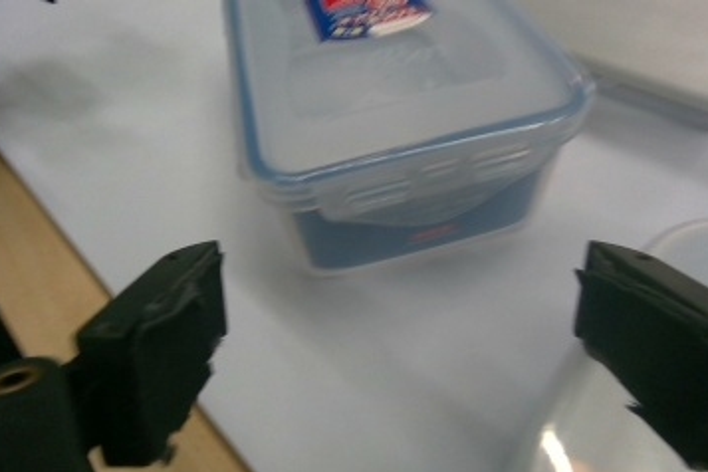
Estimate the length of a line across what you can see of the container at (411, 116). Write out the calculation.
True size ≈ 11.3 cm
Opposite edges: (242, 135), (572, 135)
Apparent size = 572 - 242 = 330 px
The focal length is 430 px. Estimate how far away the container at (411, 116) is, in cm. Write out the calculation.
Depth = focal length × true size / apparent size = 430 × 11.3 / 330 = 14.7 cm
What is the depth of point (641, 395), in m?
0.075
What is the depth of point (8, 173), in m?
0.278
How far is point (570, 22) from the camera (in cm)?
26.3
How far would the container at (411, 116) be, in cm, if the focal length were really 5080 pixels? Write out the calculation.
Depth = focal length × true size / apparent size = 5080 × 11.3 / 330 = 174.0 cm
